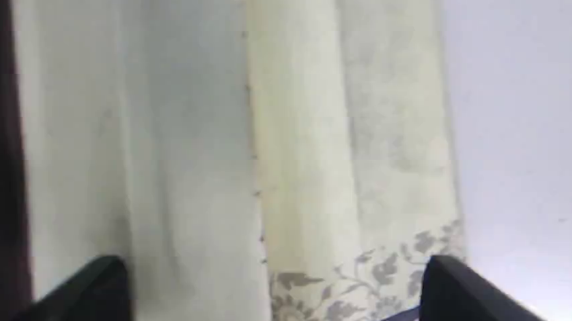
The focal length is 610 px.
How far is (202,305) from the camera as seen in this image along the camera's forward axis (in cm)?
11.7

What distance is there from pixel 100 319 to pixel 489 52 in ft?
0.337

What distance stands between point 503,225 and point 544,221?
0.55 inches

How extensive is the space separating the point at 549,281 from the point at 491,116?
0.225 ft

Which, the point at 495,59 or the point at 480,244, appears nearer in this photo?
the point at 495,59

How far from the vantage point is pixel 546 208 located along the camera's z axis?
0.175 meters

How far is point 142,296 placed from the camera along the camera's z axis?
4.68 inches

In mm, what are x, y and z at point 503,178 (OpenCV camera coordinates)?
(58, 5, 164)

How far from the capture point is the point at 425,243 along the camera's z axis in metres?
0.161

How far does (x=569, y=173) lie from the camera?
0.562 ft

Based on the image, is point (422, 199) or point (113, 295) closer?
point (113, 295)

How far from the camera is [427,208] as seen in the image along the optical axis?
0.157 metres

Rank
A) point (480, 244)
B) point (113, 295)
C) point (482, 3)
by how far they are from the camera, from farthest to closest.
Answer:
1. point (480, 244)
2. point (482, 3)
3. point (113, 295)

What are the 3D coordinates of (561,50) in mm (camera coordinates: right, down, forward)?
(66, -27, 149)

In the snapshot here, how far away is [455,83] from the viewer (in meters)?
0.145

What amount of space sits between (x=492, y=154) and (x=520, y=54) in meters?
0.027

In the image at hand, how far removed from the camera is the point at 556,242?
18.3 cm
